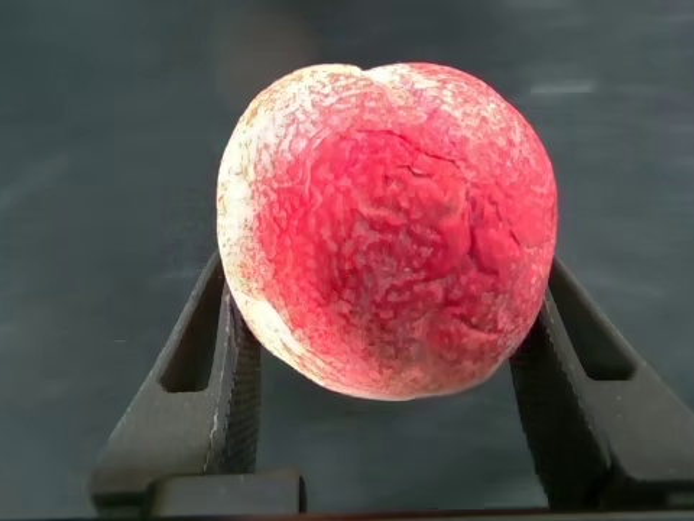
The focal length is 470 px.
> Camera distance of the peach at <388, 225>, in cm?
About 6.5 centimeters.
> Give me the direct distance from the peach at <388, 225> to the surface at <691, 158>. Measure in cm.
About 23.4 centimeters.
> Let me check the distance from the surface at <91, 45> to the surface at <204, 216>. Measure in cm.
About 6.8 centimeters.
